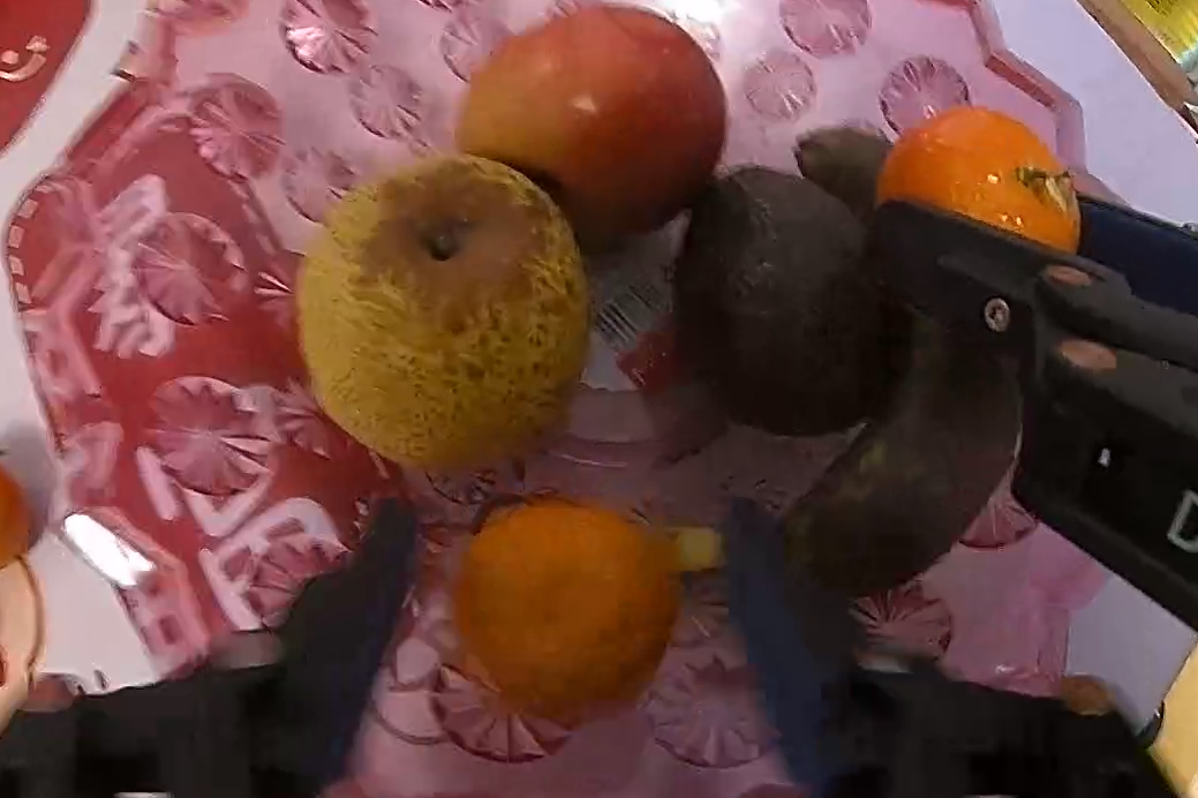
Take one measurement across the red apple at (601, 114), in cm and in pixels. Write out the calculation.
True size ≈ 6.3 cm
Edges: (504, 39), (700, 190)
Size in the image = √((700 - 504)² + (190 - 39)²) = 247 px
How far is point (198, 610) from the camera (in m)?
0.110
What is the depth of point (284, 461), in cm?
15.2
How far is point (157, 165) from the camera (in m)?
0.153
